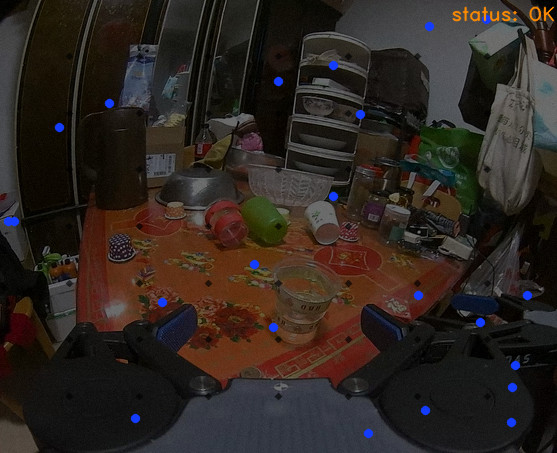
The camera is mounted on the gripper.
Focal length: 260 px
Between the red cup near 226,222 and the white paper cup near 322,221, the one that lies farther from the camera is the white paper cup.
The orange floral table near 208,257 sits 432 millimeters from the camera.
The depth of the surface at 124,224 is 499 millimeters.
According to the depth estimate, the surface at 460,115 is 1009 millimeters from the camera.
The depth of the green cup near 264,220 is 477 millimeters.
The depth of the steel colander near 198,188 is 634 millimeters.
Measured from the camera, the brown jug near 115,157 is 520 millimeters away.
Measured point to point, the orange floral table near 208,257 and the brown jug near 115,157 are 379 millimeters apart.
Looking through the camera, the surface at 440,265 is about 534 millimeters away.
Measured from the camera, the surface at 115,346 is 81 millimeters away.
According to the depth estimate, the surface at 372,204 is 639 millimeters from the camera.
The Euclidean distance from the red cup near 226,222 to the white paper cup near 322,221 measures 193 millimeters.
